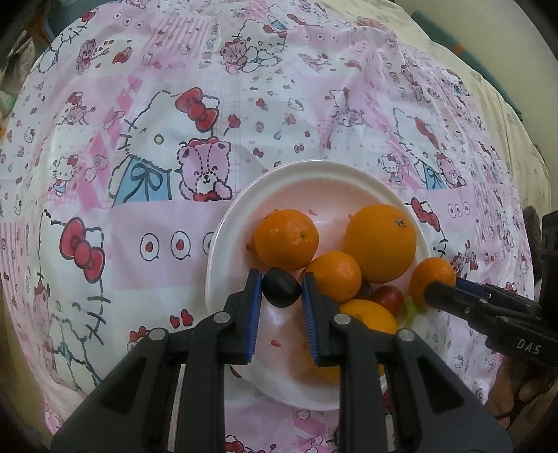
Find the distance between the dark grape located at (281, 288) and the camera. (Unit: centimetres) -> 11.0 centimetres
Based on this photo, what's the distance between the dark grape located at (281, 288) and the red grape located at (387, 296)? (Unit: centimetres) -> 9.7 centimetres
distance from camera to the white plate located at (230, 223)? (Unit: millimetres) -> 137 millimetres
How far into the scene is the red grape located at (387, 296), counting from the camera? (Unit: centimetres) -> 15.0 centimetres
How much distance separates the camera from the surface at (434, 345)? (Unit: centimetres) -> 15.0 centimetres
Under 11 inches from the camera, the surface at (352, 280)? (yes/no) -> yes
